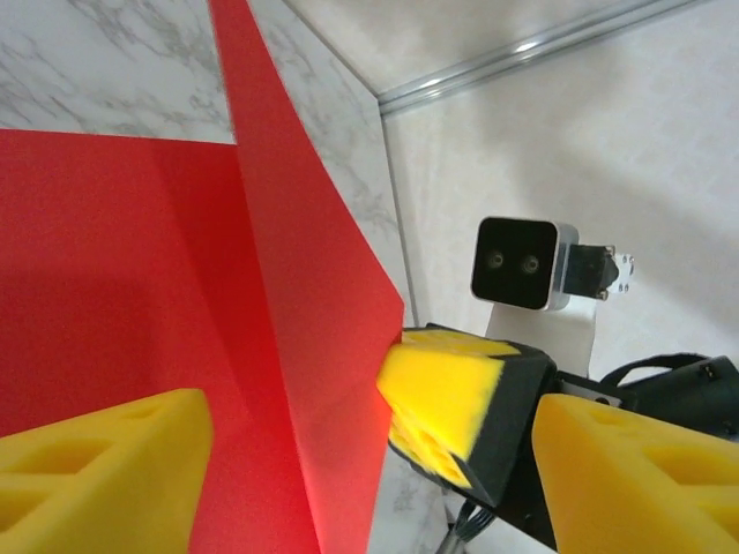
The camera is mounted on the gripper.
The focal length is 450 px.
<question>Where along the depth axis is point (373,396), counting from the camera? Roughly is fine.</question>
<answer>It's 6 in away.</answer>
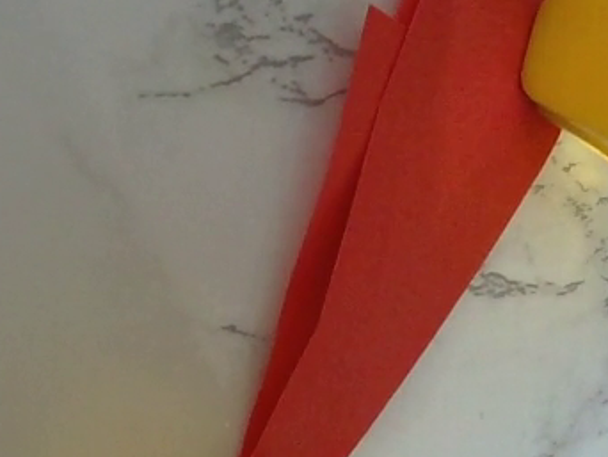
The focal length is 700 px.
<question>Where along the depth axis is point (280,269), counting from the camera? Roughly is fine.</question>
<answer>It's 3 in away.</answer>
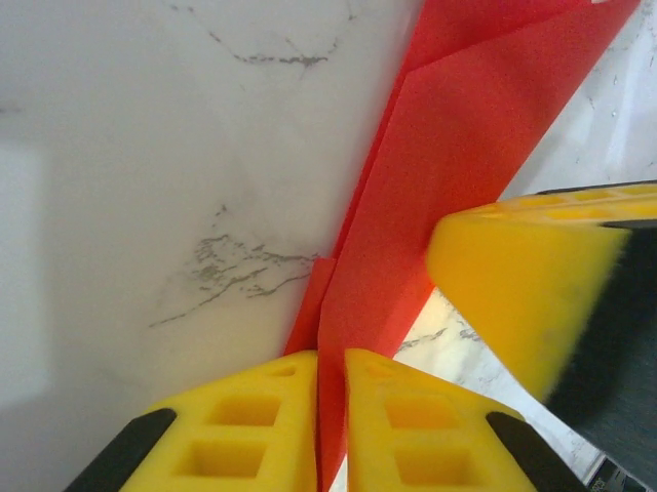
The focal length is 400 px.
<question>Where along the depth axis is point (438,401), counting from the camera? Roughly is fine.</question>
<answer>It's 3 in away.</answer>
